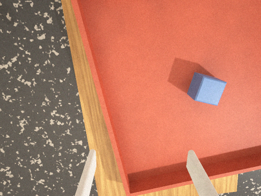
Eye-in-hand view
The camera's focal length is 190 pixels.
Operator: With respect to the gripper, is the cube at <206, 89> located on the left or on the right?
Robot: right
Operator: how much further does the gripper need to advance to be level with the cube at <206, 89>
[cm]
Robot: 9.9
